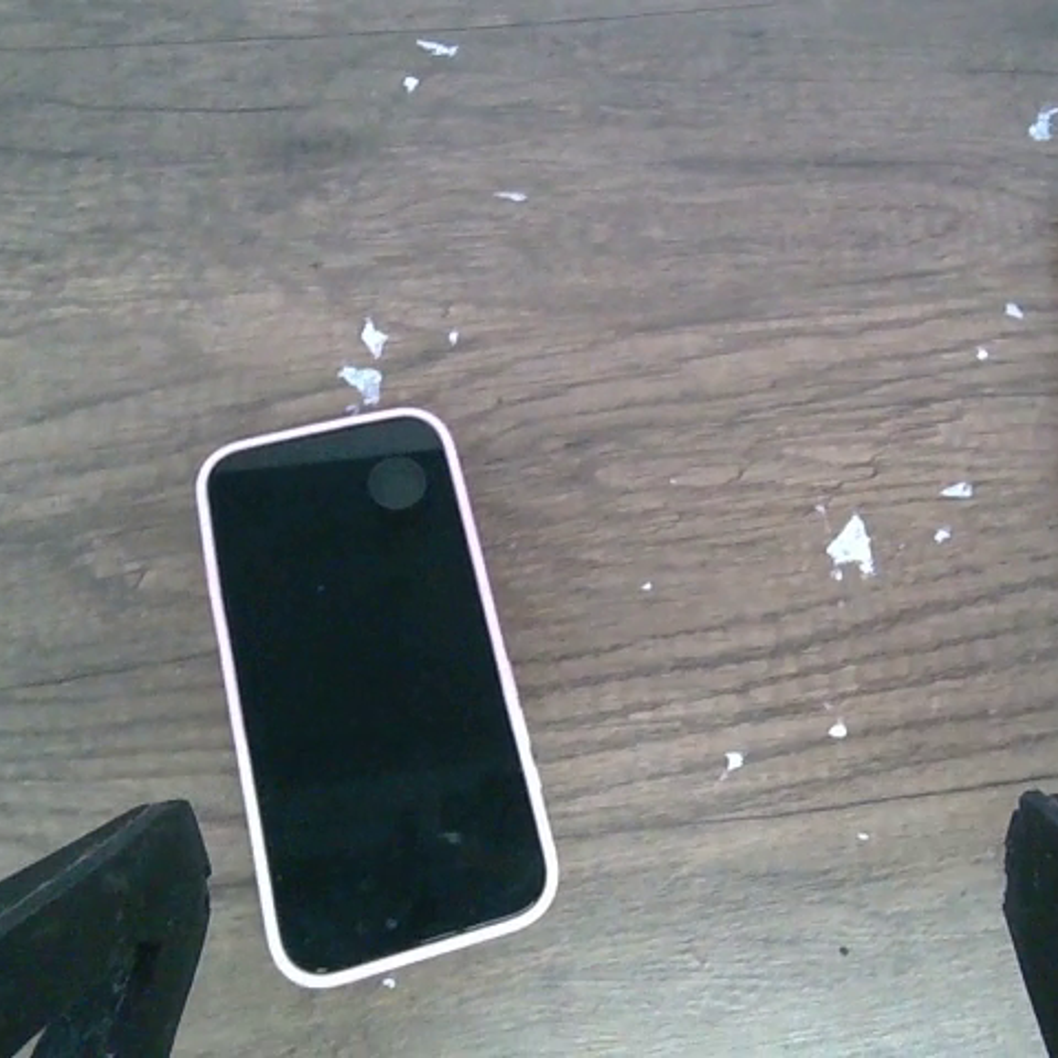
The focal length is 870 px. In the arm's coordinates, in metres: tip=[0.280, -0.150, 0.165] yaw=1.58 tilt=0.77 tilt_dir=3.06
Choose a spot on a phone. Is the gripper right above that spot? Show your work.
Phone: at (386, 770)
Spot straight below the gripper: (558, 841)
Error right in the picture: about -0.046 m
Error up in the picture: about 0.018 m
Picture right, in the arm's axes = (cos(yaw), sin(yaw)) = (cos(1.58), sin(1.58)) = (-0.009, 1.000)
Picture up, in the arm's axes = (-sin(yaw), cos(yaw)) = (-1.000, -0.009)
Move = error right * picture right + error up * picture up = -0.046 * (-0.009, 1.000) + 0.018 * (-1.000, -0.009) = (-0.018, -0.046) m
New position = tip + move = (0.280, -0.150) + (-0.018, -0.046) = (0.262, -0.196) m
Length of the move = sqrt((-0.018)^2 + (-0.046)^2) = 0.049 m
Lined up (within 0.02 m)? 0.049 >= 0.02, so no
